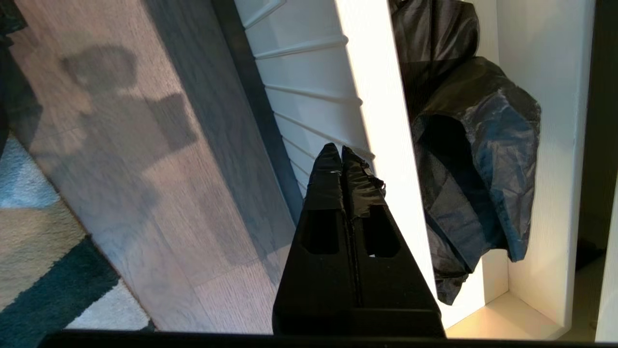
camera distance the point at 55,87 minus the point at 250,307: -21 centimetres
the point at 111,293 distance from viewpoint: 50 centimetres
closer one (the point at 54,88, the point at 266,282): the point at 54,88
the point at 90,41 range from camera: 40 centimetres
